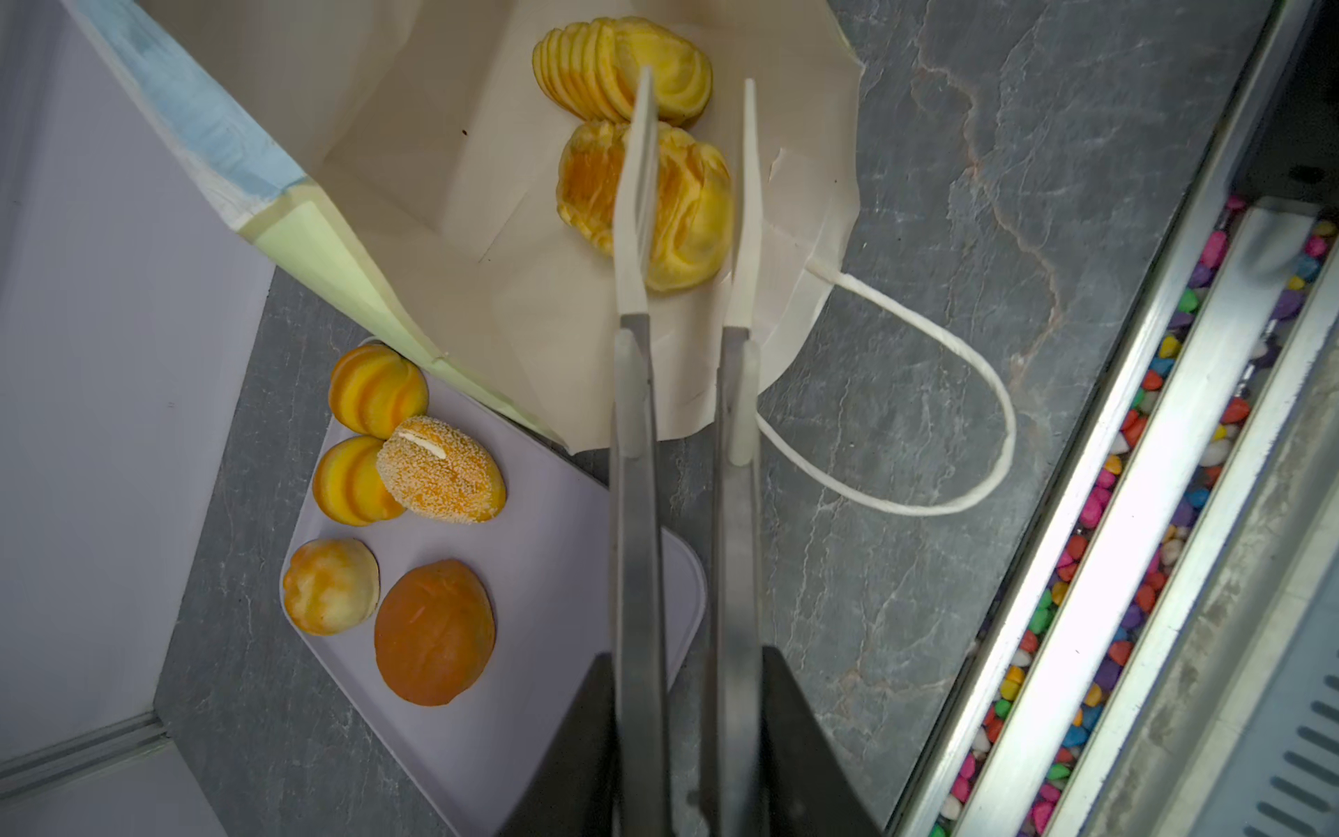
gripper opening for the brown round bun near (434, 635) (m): 0.086
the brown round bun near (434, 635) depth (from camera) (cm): 32.5
